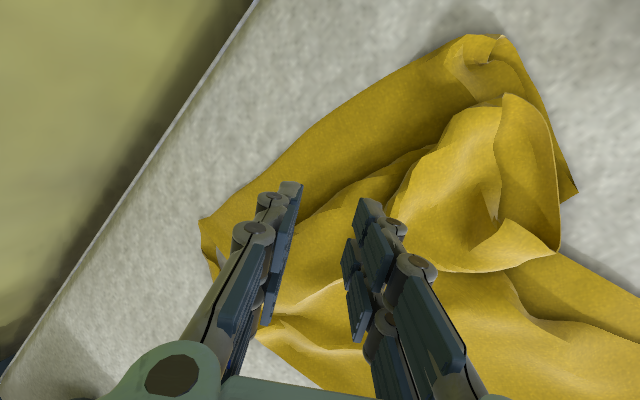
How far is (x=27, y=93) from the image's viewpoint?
27.4 centimetres

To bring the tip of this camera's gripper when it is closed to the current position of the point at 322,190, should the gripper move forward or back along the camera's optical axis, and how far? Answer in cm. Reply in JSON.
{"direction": "forward", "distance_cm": 12.8}

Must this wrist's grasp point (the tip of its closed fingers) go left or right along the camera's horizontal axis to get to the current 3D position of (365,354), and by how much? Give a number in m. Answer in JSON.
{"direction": "right", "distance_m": 0.017}

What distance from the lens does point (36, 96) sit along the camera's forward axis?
0.282 m

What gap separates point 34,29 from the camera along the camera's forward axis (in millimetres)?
238

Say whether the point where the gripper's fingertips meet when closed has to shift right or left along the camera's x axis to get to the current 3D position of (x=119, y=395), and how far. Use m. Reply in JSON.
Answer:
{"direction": "left", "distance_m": 0.031}

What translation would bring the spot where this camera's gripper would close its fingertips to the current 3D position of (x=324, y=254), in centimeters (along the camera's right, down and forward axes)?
(0.3, 3.0, 11.2)

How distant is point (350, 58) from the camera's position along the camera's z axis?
24.4 cm

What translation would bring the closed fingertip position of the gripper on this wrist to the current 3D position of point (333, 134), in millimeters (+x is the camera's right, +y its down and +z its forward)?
(12, -87, 113)

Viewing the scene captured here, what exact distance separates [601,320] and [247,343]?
0.302 m

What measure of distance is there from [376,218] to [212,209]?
0.809 feet

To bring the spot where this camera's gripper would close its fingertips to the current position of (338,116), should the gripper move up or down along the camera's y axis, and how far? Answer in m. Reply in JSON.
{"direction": "up", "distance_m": 0.103}

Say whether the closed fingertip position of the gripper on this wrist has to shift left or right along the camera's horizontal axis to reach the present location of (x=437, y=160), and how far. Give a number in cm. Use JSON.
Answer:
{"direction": "right", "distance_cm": 8.8}

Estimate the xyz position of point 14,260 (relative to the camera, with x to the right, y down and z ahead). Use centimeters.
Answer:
(-52.6, 10.4, 46.2)

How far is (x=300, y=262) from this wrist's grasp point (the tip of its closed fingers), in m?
0.129

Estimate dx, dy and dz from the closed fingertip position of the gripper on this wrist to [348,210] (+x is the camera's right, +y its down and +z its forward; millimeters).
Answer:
(25, -13, 100)

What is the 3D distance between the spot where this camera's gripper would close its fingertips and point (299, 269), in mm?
132

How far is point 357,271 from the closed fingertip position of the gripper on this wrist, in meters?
0.025

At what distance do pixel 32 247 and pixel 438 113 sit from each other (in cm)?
66.8

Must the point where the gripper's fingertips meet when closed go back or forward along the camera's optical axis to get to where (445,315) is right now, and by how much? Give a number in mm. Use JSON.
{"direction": "back", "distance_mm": 71}
